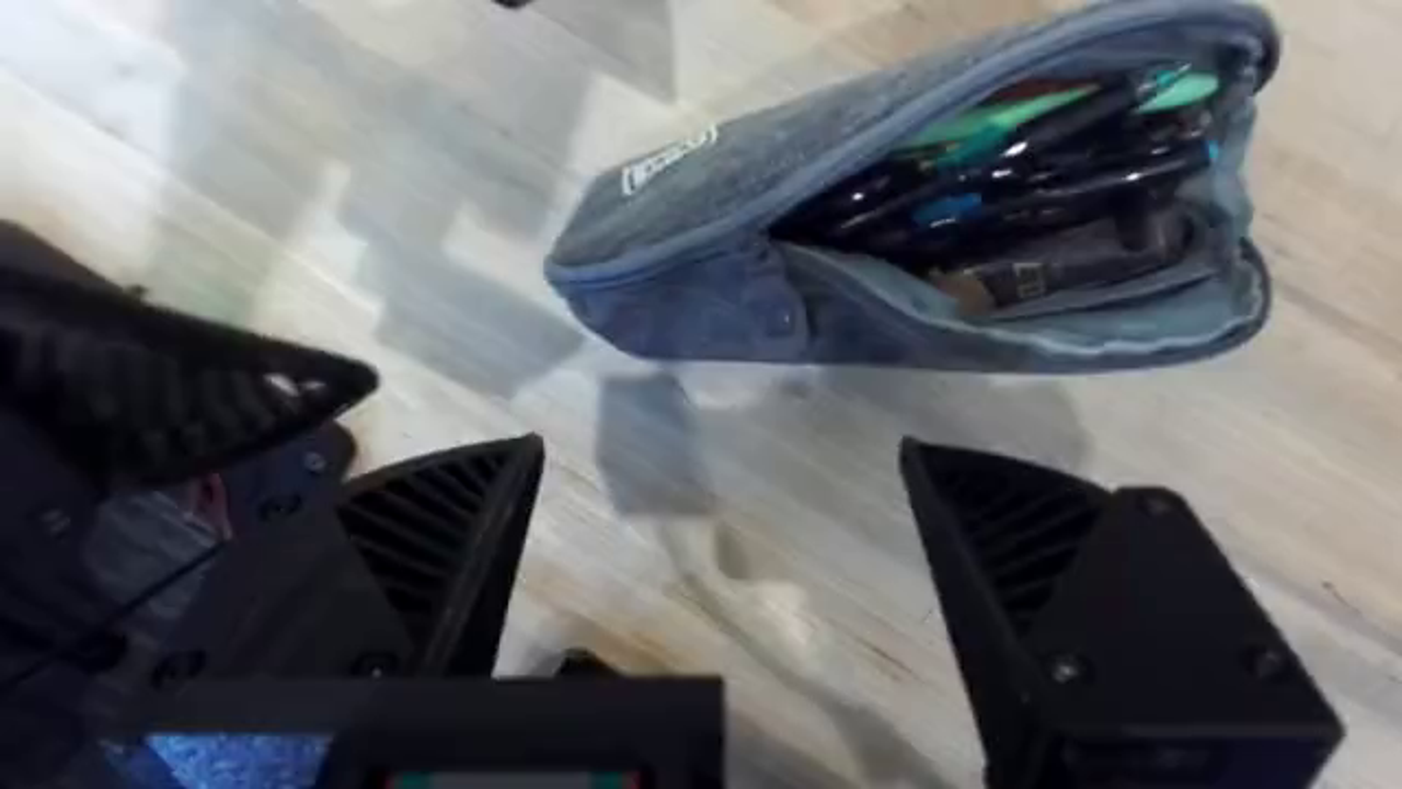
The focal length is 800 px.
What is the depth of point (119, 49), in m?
0.345
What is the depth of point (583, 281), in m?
0.253
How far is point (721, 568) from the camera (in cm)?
34.2
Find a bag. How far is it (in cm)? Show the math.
Location: (921, 209)
Opposite edges: (590, 187), (1245, 187)
Size in pixels = 1245 - 590 = 655 px
Actual size ≈ 21.7 cm
Depth = focal length × actual size / size in pixels = 800 × 21.7 / 655 = 26.5 cm
